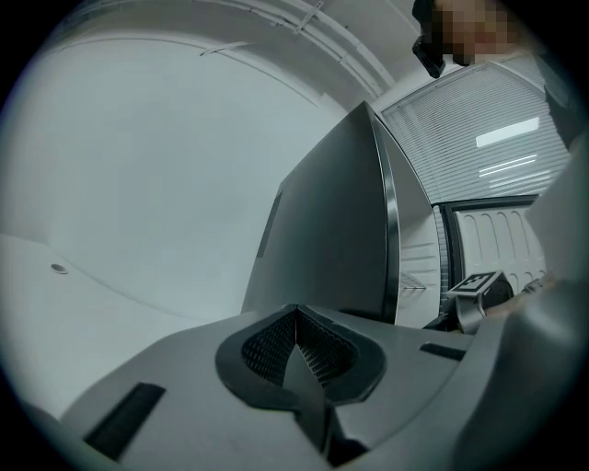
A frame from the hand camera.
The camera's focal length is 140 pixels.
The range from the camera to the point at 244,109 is 501 millimetres.
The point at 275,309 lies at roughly 93 millimetres from the camera.
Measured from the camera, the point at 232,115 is 464 millimetres away.
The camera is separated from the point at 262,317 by 79 millimetres.
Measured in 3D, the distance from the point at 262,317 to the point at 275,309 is 16 millimetres.
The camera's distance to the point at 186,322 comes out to 275 millimetres.
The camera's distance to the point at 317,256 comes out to 148 millimetres.
